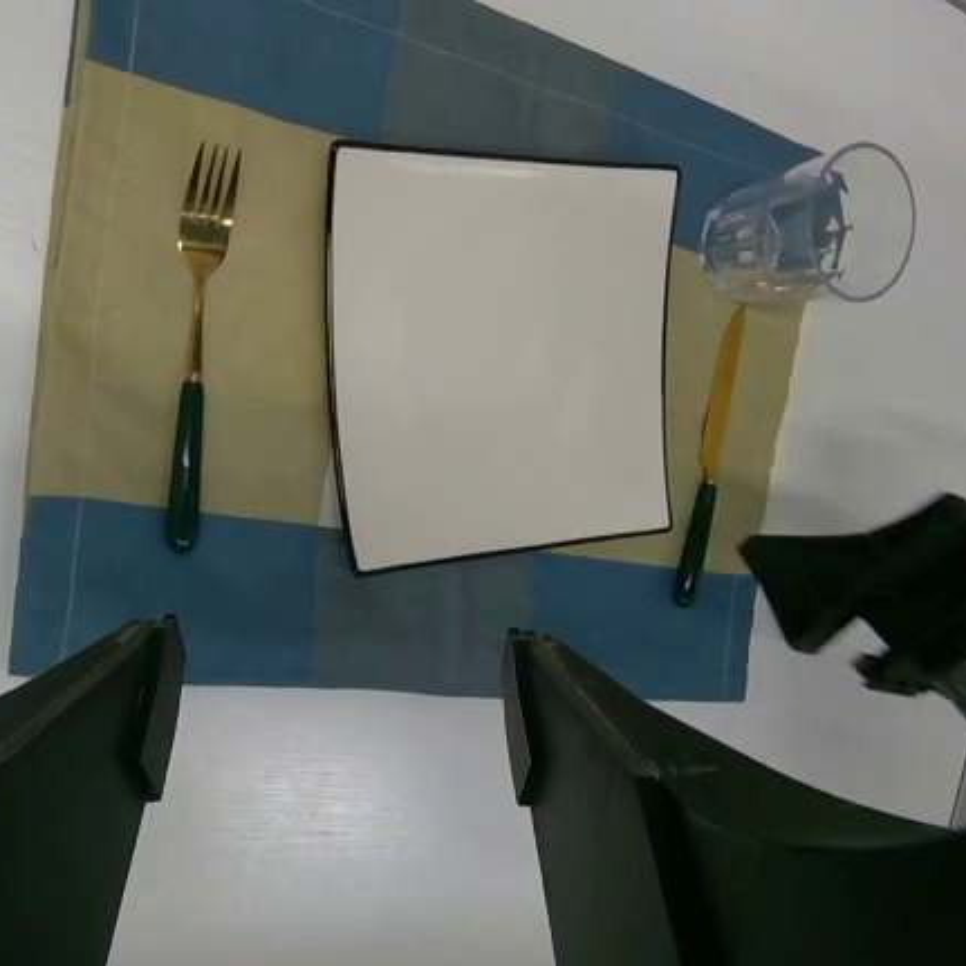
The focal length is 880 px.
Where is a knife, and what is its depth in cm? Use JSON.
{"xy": [713, 435], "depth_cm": 56.5}
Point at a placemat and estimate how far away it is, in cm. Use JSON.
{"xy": [274, 79], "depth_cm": 42.1}
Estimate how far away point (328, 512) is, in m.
0.467
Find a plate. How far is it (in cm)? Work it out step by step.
Location: (494, 281)
Edges: (494, 551), (504, 157)
Apparent size = √((504 - 494)² + (551 - 157)²) = 394 px
Physical size ≈ 21.4 cm
Distance from the camera = focal length · physical size / apparent size = 880 · 21.4 / 394 = 47.8 cm
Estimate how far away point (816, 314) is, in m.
0.589
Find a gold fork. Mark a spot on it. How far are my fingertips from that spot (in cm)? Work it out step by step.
Where the fingertips would meet: at (336, 644), depth ≈ 14.9 cm
Gold fork: at (205, 223), depth ≈ 41.7 cm
Ahead = object depth - fingertip depth = 41.7 - 14.9 = 26.8 cm
Right of the fingertips ≈ -7.3 cm
Down from the fingertips ≈ -17.0 cm
Distance = √(ahead² + right² + down²) = √(26.8² + (-7.3)² + (-17.0)²) = 32.6 cm
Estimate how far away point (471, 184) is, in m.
0.465
